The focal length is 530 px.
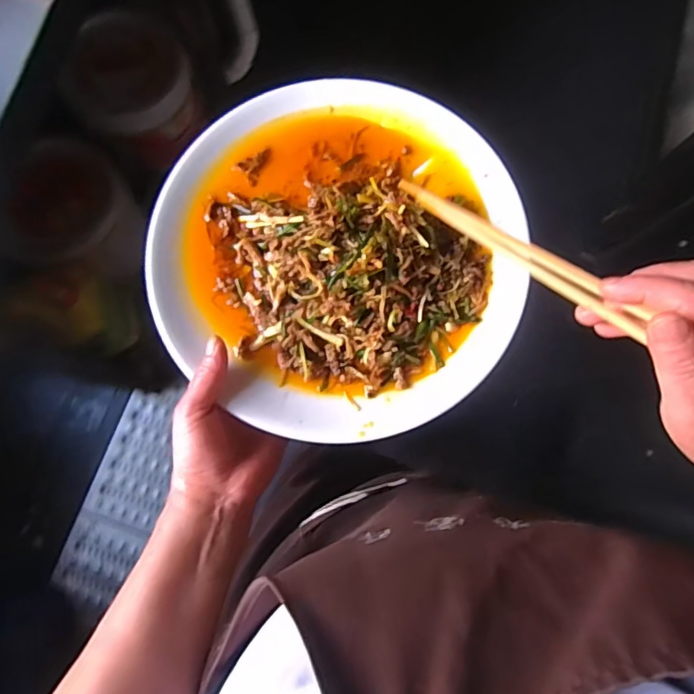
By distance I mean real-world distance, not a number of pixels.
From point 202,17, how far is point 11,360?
2.811ft

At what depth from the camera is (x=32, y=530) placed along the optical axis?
4.139 feet

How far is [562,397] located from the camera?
3.089ft

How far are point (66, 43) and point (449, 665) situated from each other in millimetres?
1070

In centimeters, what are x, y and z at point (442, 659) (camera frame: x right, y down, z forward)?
(3.4, 10.8, 20.0)

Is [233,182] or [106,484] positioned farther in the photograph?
[106,484]

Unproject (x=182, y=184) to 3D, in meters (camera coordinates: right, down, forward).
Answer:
(-0.134, -0.136, 0.430)

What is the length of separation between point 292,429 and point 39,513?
113.4 centimetres

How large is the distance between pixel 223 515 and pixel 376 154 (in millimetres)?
305

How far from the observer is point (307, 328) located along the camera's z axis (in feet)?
1.327

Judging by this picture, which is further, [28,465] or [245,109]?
[28,465]

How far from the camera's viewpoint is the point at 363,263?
0.389 metres

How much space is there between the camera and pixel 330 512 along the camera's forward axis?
0.476 m

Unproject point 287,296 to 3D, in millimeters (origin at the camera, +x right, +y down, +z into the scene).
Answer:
(-45, -42, 409)

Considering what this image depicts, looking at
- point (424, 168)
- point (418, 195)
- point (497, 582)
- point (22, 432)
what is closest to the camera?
point (497, 582)

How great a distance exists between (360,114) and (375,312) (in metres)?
0.182

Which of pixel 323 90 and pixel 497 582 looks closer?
pixel 497 582

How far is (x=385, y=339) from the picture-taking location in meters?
0.400

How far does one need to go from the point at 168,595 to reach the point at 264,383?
145 mm

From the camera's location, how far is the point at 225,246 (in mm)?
433

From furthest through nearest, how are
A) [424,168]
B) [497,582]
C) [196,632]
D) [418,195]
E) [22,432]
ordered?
[22,432] > [424,168] > [418,195] > [196,632] > [497,582]

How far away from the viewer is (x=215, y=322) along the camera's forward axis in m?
0.416

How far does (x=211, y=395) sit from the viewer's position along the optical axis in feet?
1.263
